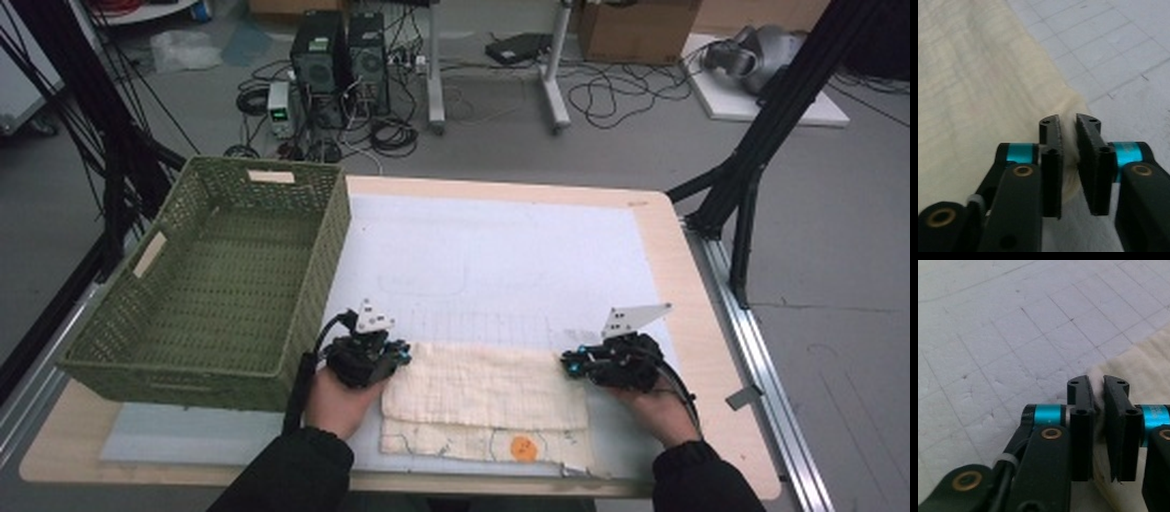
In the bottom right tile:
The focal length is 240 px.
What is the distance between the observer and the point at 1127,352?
0.12 m

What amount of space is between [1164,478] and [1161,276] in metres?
0.16

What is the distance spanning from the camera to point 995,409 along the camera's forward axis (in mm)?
116

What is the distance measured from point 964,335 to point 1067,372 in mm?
61

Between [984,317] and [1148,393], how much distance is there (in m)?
0.10

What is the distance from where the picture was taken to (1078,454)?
77mm

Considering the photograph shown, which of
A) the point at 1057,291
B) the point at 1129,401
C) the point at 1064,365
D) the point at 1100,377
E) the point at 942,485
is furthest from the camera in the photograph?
the point at 1057,291

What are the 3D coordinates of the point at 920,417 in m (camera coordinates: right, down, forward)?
(-0.056, 0.014, 0.116)

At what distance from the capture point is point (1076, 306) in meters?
0.15

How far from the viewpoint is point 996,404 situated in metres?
0.12

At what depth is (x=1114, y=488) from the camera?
0.08 m

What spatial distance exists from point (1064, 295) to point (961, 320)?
0.210 feet

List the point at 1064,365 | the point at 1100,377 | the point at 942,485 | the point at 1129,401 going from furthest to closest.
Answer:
the point at 1064,365 > the point at 1100,377 > the point at 1129,401 > the point at 942,485

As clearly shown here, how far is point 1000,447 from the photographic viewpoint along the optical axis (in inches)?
4.26

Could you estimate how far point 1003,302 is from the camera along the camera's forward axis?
0.15m

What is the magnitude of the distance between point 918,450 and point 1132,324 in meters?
0.13

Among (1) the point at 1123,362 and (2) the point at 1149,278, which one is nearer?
(1) the point at 1123,362

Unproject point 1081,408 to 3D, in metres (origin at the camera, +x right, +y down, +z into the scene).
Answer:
(0.013, 0.007, 0.077)

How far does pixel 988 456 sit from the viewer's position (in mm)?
106

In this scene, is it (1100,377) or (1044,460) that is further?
(1100,377)

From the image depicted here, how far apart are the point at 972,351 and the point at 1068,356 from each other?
0.169 feet

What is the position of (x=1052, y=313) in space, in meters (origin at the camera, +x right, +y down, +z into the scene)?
(0.005, -0.044, 0.144)

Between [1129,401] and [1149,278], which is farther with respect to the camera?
[1149,278]
